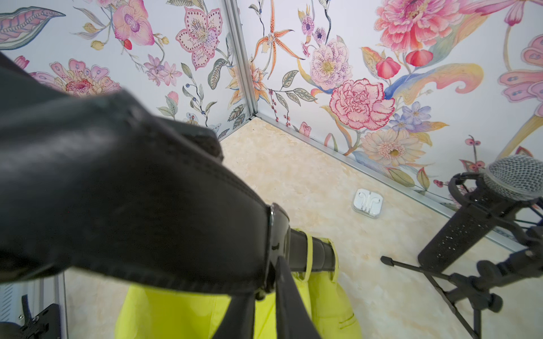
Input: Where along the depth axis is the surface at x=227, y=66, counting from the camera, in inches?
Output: 27.4 in.
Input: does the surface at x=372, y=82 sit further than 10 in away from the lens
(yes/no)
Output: Yes.
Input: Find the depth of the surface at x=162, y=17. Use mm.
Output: 509 mm.
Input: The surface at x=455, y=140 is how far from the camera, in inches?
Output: 14.3 in.
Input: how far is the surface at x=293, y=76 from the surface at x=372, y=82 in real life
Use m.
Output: 0.230 m.
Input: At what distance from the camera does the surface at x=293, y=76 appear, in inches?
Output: 22.6 in.
